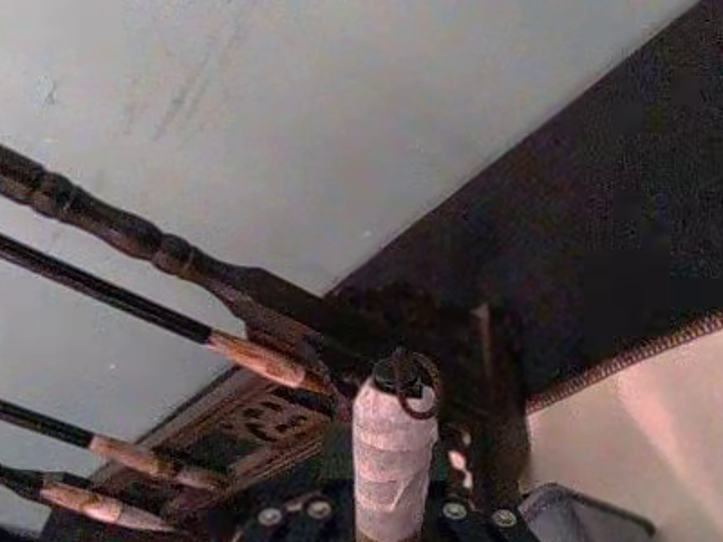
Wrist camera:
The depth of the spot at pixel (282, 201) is 450 millimeters.
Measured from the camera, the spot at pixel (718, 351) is 239 millimeters away.
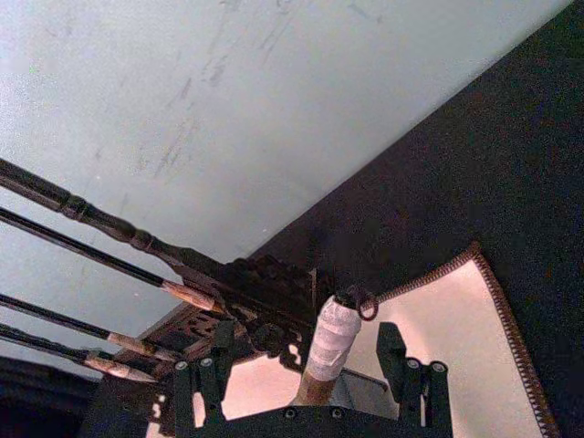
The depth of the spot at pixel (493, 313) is 192 millimeters.
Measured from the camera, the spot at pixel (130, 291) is 609 millimeters away.
